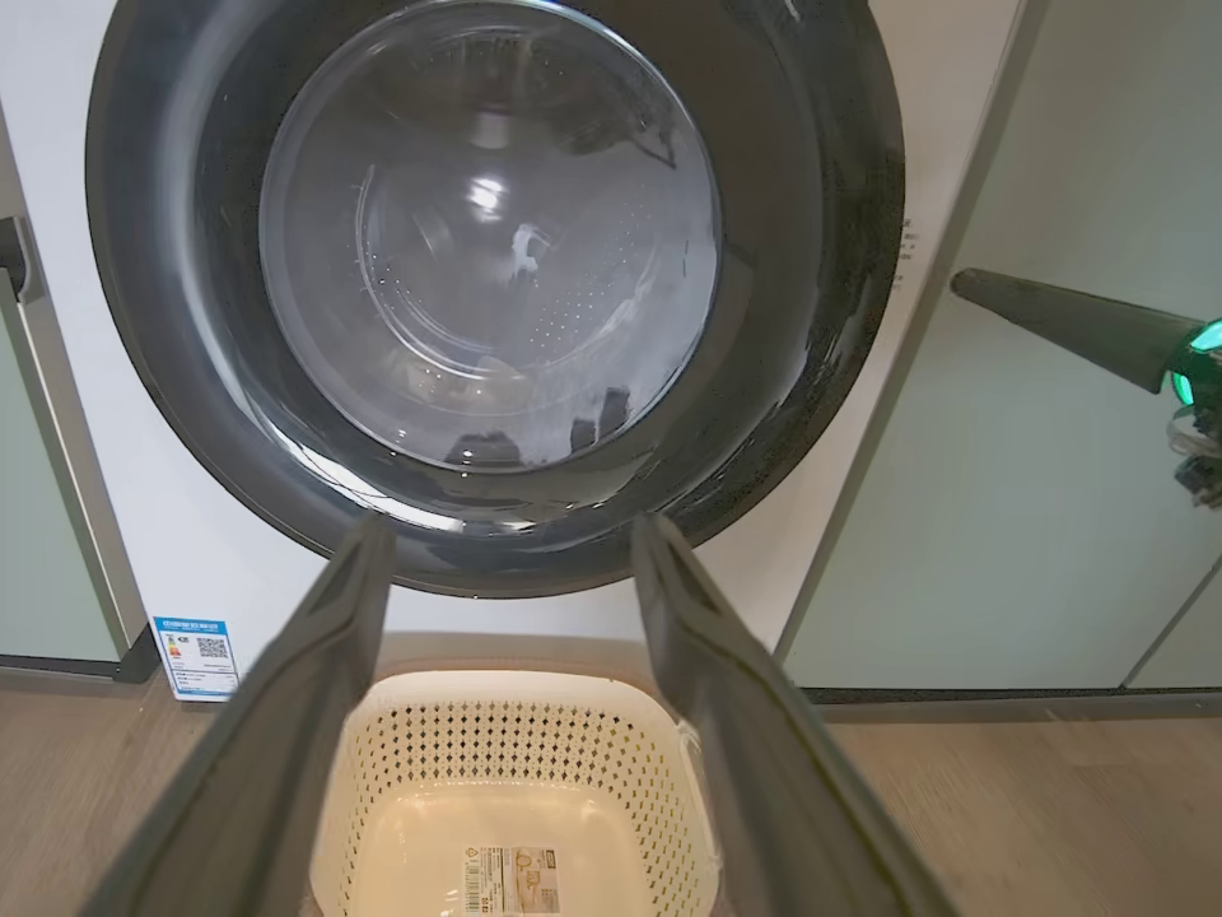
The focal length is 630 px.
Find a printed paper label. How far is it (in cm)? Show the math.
Position in the image: (511, 876)
Edge pixels: (465, 881), (556, 881)
Span in pixels = 556 - 465 = 91 px
Real span ≈ 7.4 cm
Distance = focal length · real span / span in pixels = 630 · 7.4 / 91 = 51.2 cm
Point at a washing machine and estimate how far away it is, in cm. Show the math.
Position in the image: (476, 271)
Edge pixels: (64, 349), (895, 349)
Span in pixels = 895 - 64 = 831 px
Real span ≈ 57.7 cm
Distance = focal length · real span / span in pixels = 630 · 57.7 / 831 = 43.7 cm
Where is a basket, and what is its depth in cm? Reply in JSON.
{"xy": [516, 806], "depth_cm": 55.8}
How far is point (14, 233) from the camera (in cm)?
39.0
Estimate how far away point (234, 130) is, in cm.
36.7
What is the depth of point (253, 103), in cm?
36.0
